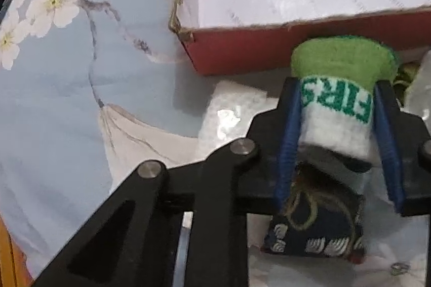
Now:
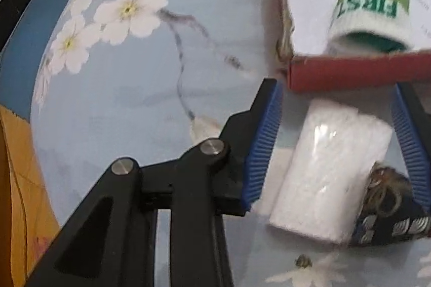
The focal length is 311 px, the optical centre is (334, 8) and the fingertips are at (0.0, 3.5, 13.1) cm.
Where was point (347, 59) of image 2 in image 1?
[238, 30]
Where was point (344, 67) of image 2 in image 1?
[238, 41]
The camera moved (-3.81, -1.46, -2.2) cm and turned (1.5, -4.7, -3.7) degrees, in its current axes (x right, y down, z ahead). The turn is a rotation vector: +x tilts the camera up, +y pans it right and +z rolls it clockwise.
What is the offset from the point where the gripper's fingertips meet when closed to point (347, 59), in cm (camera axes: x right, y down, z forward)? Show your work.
In image 1: (238, 30)
Lens distortion: small
Without the rotation = (238, 30) rotated by (-1.5, 4.7, 3.7) degrees = (264, 32)
Disparity in x = 264 - 347 = -83 px
Pixels from centre = 264 - 334 = -70 px
Depth = (focal length * move right - pixels from centre * move ahead) / disparity = (311 * (-3.81) - (-70) * (-2.2)) / (-83) = (-1184.91 - 154) / (-83) = -1338.91 / (-83) = 16.1 cm
Right of the camera = (x - centre x) * depth / focal length = (347 - 334) * 16.1 / 311 = 0.7 cm
Down from the camera = (y - centre y) * depth / focal length = (59 - 8) * 16.1 / 311 = 2.6 cm
Offset = (right, down, depth) - fingertips = (0.7, 2.6, 16.1) - (0.0, 3.5, 13.1) = (0.7, -0.9, 3.0) cm
Between the fingers? no
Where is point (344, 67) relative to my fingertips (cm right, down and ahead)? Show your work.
In image 1: (238, 41)
Lens distortion: small
Without the rotation = (238, 41) rotated by (-1.5, 4.7, 3.7) degrees = (263, 43)
Disparity in x = 263 - 344 = -81 px
Pixels from centre = 263 - 334 = -71 px
Depth = (focal length * move right - pixels from centre * move ahead) / disparity = (311 * (-3.81) - (-71) * (-2.2)) / (-81) = (-1184.91 - 156.2) / (-81) = -1341.11 / (-81) = 16.6 cm
Right of the camera = (x - centre x) * depth / focal length = (344 - 334) * 16.6 / 311 = 0.5 cm
Down from the camera = (y - centre y) * depth / focal length = (67 - 8) * 16.6 / 311 = 3.1 cm
Offset = (right, down, depth) - fingertips = (0.5, 3.1, 16.6) - (0.0, 3.5, 13.1) = (0.5, -0.4, 3.5) cm
Between the fingers? no
